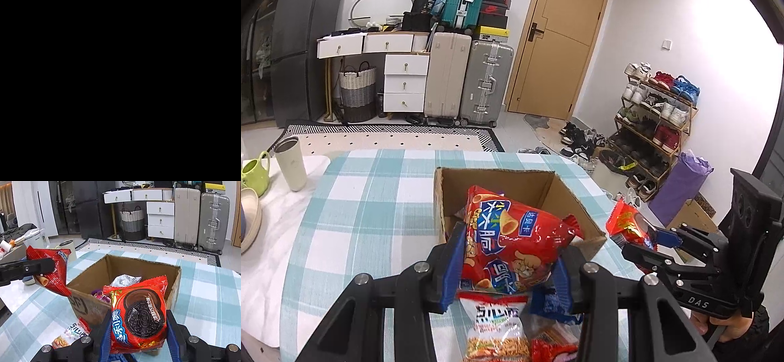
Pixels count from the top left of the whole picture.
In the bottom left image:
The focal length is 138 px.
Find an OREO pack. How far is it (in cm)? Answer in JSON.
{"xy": [139, 317], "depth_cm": 10.5}
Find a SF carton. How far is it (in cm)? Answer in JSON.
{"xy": [96, 302], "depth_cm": 23.4}
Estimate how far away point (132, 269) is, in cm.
38.5
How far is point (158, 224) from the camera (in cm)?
204.7
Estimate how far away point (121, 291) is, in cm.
12.4
